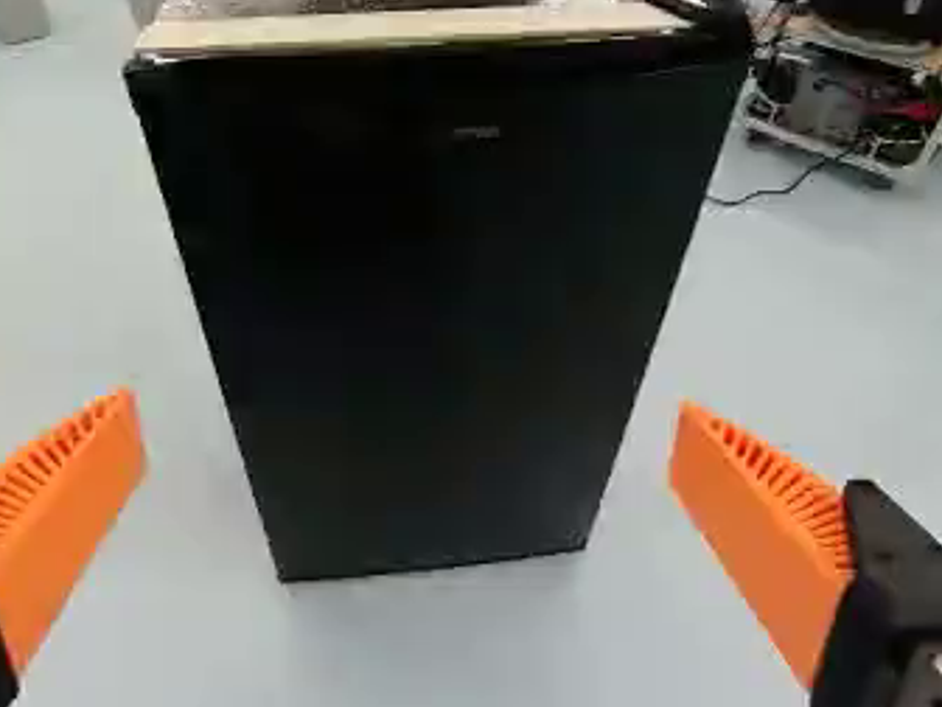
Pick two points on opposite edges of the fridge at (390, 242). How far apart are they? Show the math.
Physical size ~ 46.3 cm
Opposite edges: (180, 249), (690, 234)
Size in the image = sqrt((690 - 180)**2 + (249 - 234)**2) = 510 px
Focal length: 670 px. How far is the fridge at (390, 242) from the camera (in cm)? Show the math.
Distance from the camera = focal length * physical size / size in the image = 670 * 46.3 / 510 = 60.8 cm
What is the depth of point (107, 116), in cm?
212.5
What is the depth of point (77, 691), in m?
0.89
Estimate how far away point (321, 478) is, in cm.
82.6
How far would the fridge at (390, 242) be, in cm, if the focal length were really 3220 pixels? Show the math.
Distance from the camera = focal length * physical size / size in the image = 3220 * 46.3 / 510 = 292.3 cm
